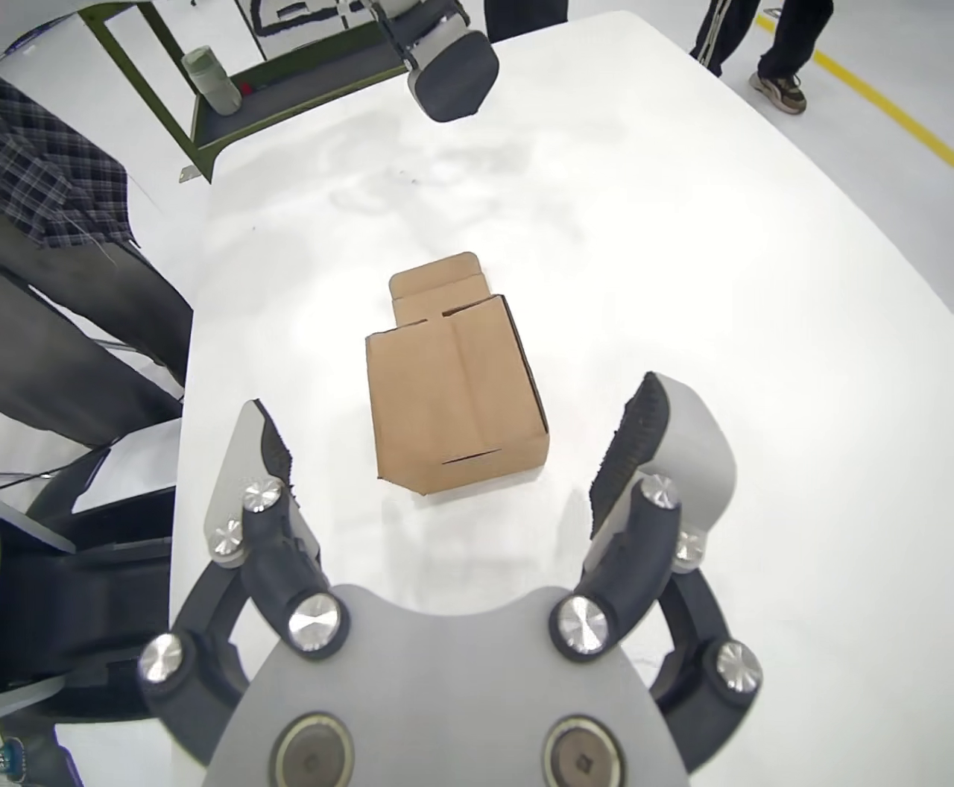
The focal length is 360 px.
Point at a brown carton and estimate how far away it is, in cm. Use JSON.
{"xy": [455, 400], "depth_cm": 17.7}
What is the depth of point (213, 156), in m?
0.783
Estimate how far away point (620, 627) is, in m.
0.060
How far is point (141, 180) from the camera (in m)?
1.878
